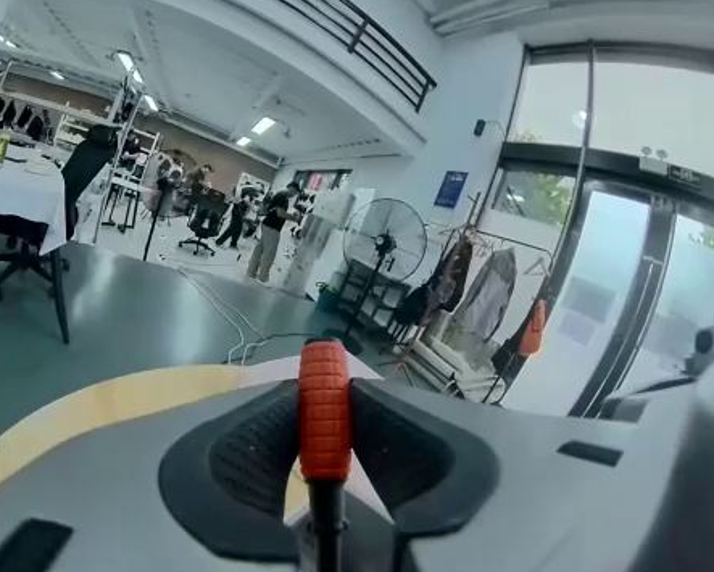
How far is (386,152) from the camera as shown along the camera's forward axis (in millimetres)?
3450

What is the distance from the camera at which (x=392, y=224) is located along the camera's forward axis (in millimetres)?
2306

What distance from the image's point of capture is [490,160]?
239.6 cm

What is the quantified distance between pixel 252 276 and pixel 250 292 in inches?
42.37

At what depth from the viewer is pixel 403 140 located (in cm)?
284.1

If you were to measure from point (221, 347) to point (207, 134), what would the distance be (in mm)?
5503

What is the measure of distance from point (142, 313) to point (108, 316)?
0.232 meters

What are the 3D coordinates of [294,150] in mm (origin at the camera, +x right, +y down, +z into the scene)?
(-1434, -3212, 5088)

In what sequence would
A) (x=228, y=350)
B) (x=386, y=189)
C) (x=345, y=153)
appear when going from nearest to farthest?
(x=228, y=350)
(x=386, y=189)
(x=345, y=153)

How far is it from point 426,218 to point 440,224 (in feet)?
0.737

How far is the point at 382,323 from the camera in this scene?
2905mm

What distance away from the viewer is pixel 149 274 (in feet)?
5.608

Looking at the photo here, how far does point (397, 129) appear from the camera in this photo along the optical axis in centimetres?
271.5

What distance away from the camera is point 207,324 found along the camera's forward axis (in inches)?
60.95

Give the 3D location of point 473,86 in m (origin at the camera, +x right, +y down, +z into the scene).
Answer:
(1.626, -2.585, 2.505)

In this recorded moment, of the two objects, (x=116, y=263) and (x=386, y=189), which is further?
(x=386, y=189)

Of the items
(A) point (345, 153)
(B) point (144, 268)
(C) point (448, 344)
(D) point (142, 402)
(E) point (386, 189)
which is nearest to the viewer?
(D) point (142, 402)

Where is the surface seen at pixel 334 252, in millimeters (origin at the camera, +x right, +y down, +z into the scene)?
(-287, -437, 3087)

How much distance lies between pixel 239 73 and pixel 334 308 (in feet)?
11.438

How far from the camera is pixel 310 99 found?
2823 millimetres

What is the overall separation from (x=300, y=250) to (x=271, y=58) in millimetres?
2549

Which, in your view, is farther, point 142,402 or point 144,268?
point 144,268
